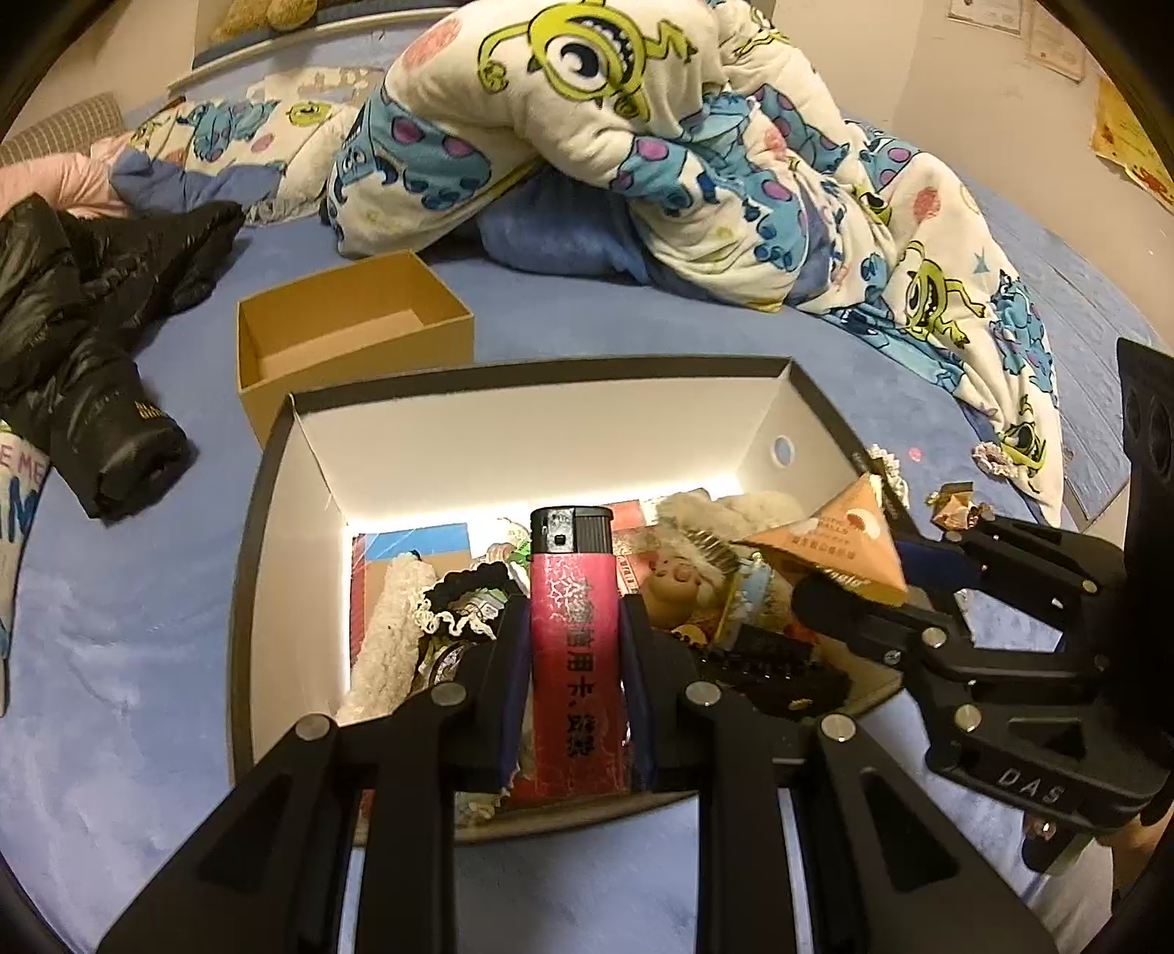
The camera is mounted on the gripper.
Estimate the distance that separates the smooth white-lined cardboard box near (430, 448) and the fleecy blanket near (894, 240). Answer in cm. roughly 78 cm
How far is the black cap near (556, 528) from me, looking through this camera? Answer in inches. roughly 5 in
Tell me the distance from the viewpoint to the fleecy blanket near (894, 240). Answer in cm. roughly 53 cm
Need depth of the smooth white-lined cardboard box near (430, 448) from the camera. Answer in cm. roughly 25 cm
